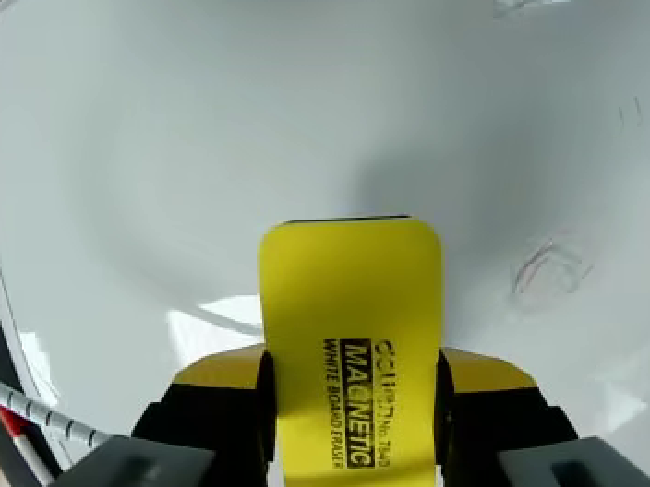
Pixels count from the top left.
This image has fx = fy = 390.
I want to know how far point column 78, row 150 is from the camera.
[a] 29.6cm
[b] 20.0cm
b

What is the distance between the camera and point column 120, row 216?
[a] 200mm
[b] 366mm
a

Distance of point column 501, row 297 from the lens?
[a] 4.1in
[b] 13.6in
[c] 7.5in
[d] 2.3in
c

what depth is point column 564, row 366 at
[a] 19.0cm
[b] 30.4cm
a

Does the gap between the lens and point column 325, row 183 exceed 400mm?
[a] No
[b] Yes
a

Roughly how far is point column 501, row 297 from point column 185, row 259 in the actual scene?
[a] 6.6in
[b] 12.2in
a

